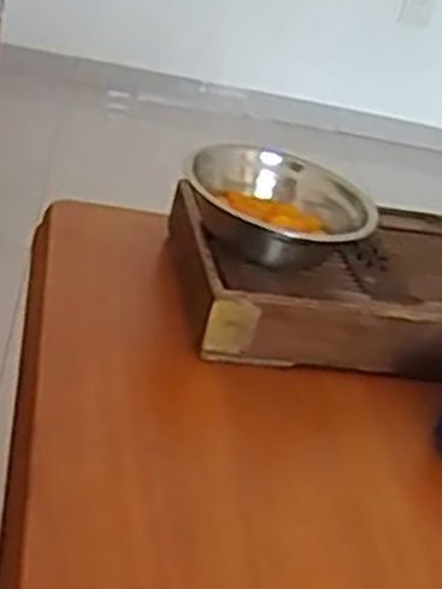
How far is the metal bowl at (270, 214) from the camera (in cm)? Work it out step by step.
Opposite edges: (188, 163), (375, 231)
Physical span ≈ 17.8 cm
Apparent span = √((375 − 188)² + (231 − 163)²) = 199 px
Focal length ≈ 910 px
Depth = focal length × physical span ÷ apparent span = 910 × 17.8 ÷ 199 = 81.4 cm
